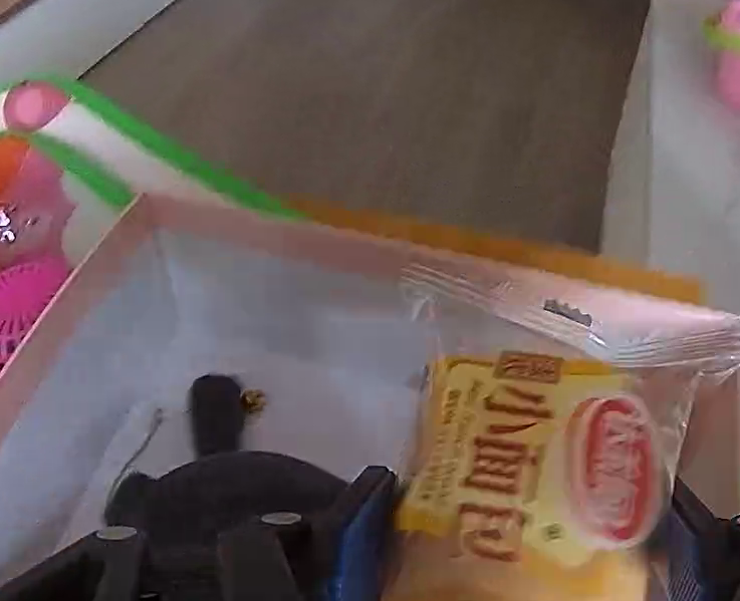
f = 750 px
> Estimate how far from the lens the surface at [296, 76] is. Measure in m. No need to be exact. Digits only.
1.44
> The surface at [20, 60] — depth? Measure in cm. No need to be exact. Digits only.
123
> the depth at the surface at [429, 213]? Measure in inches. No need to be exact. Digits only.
46
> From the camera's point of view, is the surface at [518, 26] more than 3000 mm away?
no
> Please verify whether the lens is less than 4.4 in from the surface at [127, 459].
no
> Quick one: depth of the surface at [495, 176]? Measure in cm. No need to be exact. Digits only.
123
